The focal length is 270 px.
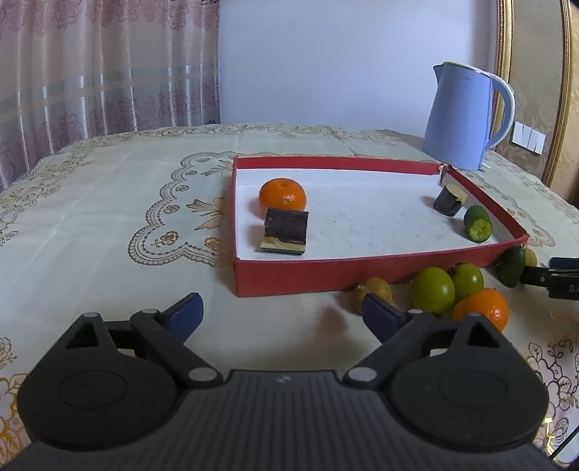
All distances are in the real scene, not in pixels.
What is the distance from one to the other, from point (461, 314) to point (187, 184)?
1.039 feet

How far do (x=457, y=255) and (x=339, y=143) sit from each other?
0.376 metres

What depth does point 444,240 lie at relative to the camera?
25.6 cm

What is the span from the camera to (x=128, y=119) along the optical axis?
0.771 m

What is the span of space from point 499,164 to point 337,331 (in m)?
0.756

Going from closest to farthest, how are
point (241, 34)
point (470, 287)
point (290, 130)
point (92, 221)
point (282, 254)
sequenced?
point (470, 287)
point (282, 254)
point (92, 221)
point (290, 130)
point (241, 34)

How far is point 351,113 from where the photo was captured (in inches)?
42.57

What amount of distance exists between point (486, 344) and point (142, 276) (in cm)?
21.6

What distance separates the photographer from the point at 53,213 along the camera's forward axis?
0.248 metres

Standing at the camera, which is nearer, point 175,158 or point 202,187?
point 202,187

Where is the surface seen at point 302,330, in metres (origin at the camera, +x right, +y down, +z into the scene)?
(0.008, 0.059, 0.162)

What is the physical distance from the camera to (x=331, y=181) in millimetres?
336

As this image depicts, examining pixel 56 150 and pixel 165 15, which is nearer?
pixel 56 150

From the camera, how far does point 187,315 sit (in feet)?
0.387

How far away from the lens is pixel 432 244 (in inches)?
9.75

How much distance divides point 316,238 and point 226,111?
3.946 feet

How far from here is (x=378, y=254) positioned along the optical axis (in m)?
0.228

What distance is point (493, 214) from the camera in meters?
0.275

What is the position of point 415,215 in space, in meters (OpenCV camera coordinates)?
(0.147, -0.023, 0.292)

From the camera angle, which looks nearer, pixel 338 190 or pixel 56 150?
pixel 338 190

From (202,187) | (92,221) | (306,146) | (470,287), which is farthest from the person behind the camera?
(306,146)

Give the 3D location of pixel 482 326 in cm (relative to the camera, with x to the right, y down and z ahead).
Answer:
(6.7, 3.2, 7.3)

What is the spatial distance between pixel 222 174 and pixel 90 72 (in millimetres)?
714
